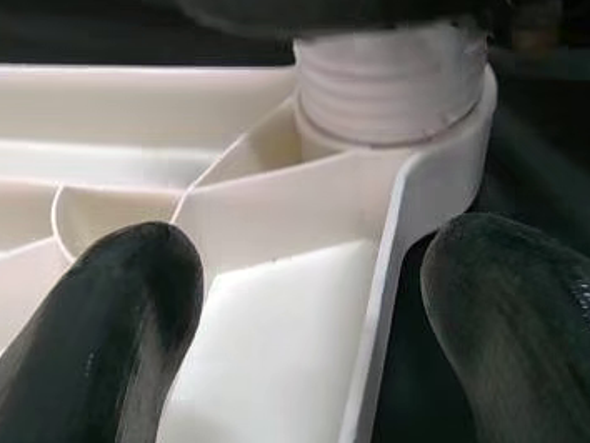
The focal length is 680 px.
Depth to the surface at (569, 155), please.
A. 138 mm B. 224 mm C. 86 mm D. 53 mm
B
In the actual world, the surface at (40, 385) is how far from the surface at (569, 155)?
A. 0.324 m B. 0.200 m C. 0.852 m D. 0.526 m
B
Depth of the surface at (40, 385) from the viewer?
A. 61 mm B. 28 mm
A
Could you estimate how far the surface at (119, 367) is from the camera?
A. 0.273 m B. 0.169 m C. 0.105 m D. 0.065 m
D
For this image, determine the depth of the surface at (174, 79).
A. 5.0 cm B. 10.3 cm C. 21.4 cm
C
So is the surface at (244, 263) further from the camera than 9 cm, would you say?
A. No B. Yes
B
